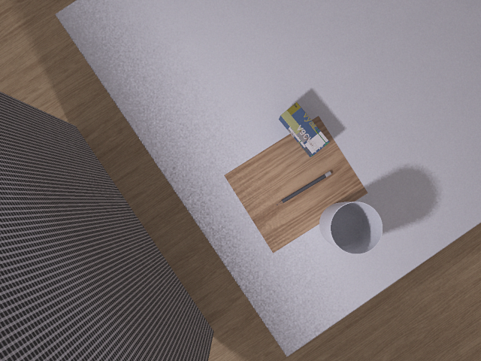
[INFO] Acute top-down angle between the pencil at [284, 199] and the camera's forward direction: 58 deg
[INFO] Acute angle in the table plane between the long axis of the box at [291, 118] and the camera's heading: 41 deg
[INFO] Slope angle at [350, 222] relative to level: 0 deg
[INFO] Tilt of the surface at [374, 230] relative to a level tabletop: 90 deg
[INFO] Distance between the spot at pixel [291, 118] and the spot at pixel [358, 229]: 29.9cm
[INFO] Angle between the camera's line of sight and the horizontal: 88 deg
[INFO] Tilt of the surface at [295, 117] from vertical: 90 deg
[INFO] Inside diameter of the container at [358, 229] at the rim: 10.3cm
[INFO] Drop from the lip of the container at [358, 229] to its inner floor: 15.4cm
